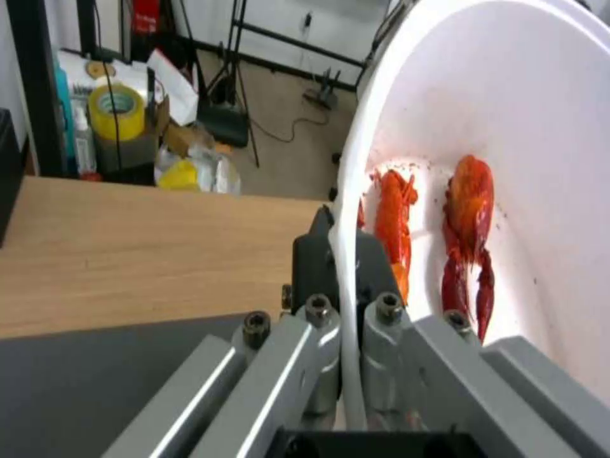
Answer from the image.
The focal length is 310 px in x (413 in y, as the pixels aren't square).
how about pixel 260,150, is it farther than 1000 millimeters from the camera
yes
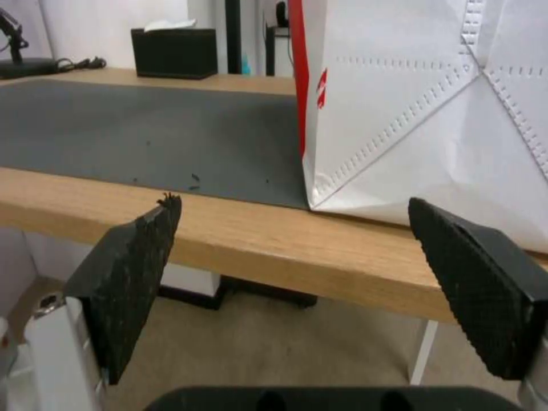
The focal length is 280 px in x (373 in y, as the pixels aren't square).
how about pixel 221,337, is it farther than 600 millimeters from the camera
yes
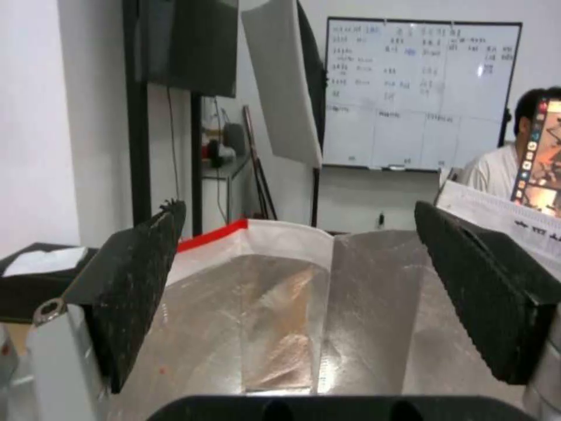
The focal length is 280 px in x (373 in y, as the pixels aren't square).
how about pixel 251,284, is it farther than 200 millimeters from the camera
yes
